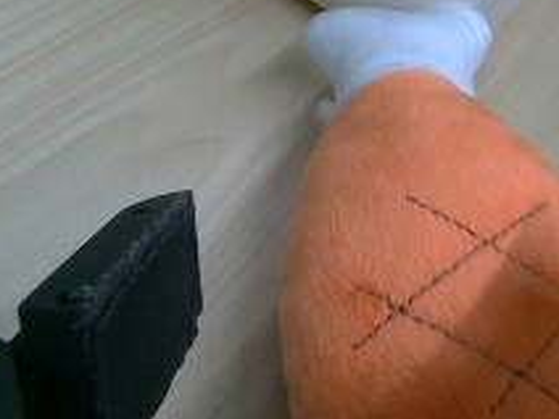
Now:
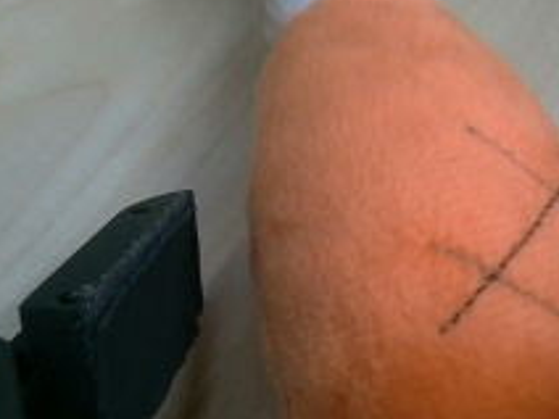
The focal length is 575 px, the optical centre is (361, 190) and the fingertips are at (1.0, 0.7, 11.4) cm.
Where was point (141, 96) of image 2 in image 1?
[241, 153]
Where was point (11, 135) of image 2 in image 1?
[148, 178]
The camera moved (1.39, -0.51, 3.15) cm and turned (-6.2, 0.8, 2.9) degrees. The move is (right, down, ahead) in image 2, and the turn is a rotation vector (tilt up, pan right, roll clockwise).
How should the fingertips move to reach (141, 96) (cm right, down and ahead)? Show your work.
In image 1: (241, 153)
Lens distortion: small
Corrected for the turn = (241, 153) rotated by (6.2, -0.8, -2.9) degrees = (228, 96)
Shift in x = 228 - 141 = 87 px
Pixels from centre = 228 - 361 = -133 px
Depth = (focal length * move right - pixels from centre * move ahead) / shift = (575 * 1.39 - (-133) * 3.15) / 87 = (799.25 - (-418.95)) / 87 = 1218.2 / 87 = 14.0 cm
Right of the camera = (x - centre x) * depth / focal length = (141 - 361) * 14.0 / 575 = -5.4 cm
Down from the camera = (y - centre y) * depth / focal length = (96 - 190) * 14.0 / 575 = -2.3 cm
From the fingertips = (right, down, depth) - fingertips = (-5.4, -2.3, 14.0) - (1.0, 0.7, 11.4) = (-6.4, -3.0, 2.6) cm
If I closed now, would that point be between the fingertips? no
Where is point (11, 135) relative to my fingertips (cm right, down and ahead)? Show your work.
In image 1: (148, 178)
Lens distortion: small
Corrected for the turn = (148, 178) rotated by (6.2, -0.8, -2.9) degrees = (135, 126)
Shift in x = 135 - 11 = 124 px
Pixels from centre = 135 - 361 = -226 px
Depth = (focal length * move right - pixels from centre * move ahead) / shift = (575 * 1.39 - (-226) * 3.15) / 124 = (799.25 - (-711.9)) / 124 = 1511.15 / 124 = 12.2 cm
Right of the camera = (x - centre x) * depth / focal length = (11 - 361) * 12.2 / 575 = -7.4 cm
Down from the camera = (y - centre y) * depth / focal length = (135 - 190) * 12.2 / 575 = -1.2 cm
From the fingertips = (right, down, depth) - fingertips = (-7.4, -1.2, 12.2) - (1.0, 0.7, 11.4) = (-8.4, -1.9, 0.8) cm
If I closed now, would that point be between the fingertips? no
